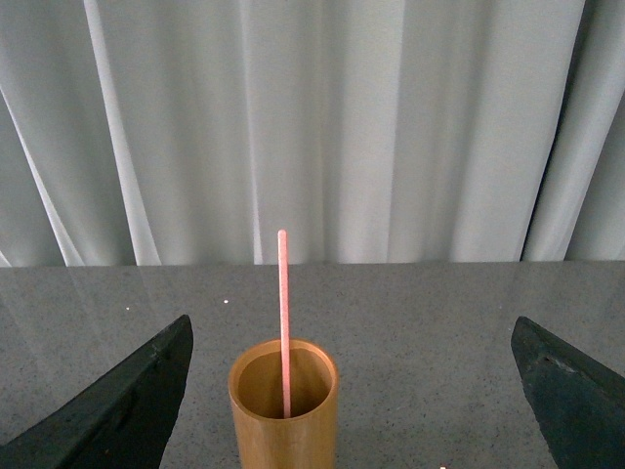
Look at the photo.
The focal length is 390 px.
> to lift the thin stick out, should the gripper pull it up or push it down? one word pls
Up
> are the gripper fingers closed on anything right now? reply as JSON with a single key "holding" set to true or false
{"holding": false}
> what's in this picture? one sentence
A brownish-orange cup with a thin pink stick standing in it sits on a dark grey speckled surface in front of a pale grey curtain, with two black gripper fingers at the sides.
> Estimate depth: the surface at (28, 63). I need it in m.
0.491
> How far back from the lens is the holder at (283, 405), in m?
0.336
> From the camera's point of view, is the surface at (271, 29) or the surface at (242, 304) farther away?
surface at (242, 304)
